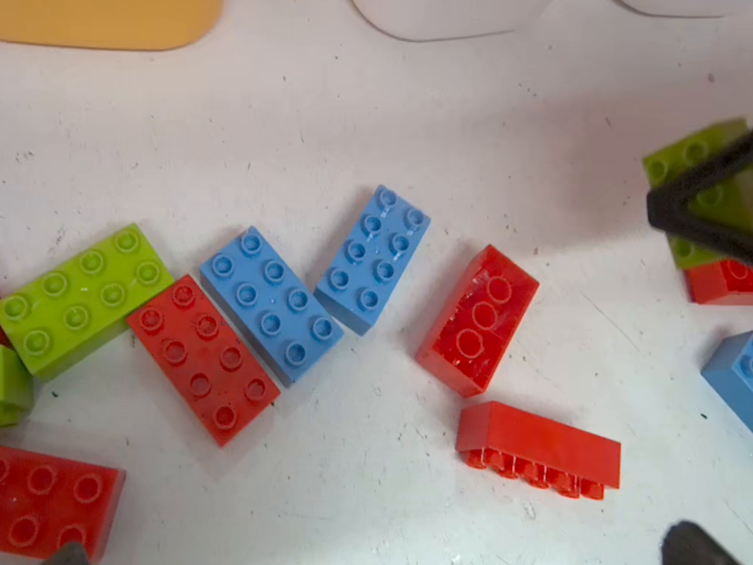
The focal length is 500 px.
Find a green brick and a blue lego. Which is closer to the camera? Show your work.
Green brick: at (68, 311), depth: about 20.1 cm
Blue lego: at (356, 286), depth: about 23.3 cm
Comparison: 20.1 < 23.3
Answer: green brick
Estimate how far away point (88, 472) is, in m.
0.188
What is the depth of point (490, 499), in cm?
23.5
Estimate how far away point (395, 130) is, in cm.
28.9
